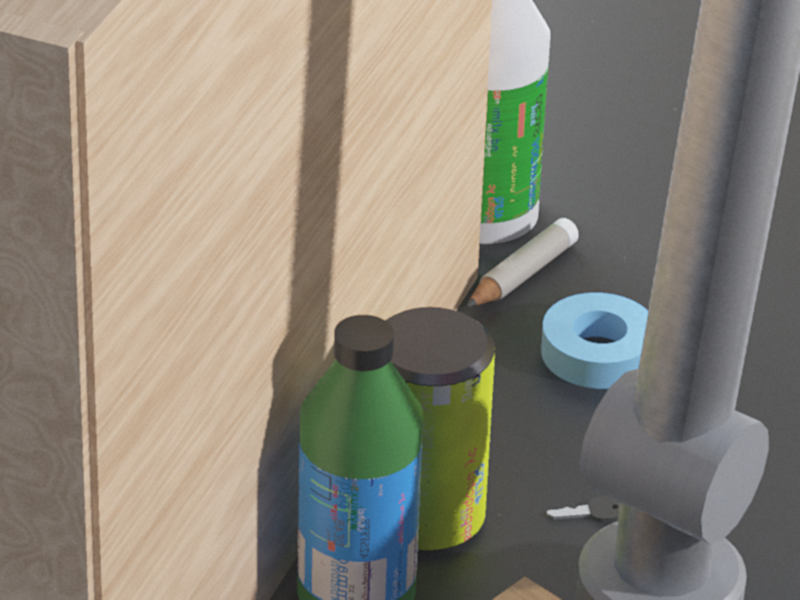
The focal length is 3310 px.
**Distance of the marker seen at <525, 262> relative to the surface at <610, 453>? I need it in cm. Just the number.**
32

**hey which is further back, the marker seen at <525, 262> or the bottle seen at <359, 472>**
marker

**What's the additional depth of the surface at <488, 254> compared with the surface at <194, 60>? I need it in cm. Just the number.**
55

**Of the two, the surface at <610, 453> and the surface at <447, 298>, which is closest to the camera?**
surface at <610, 453>

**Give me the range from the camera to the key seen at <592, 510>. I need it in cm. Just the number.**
181

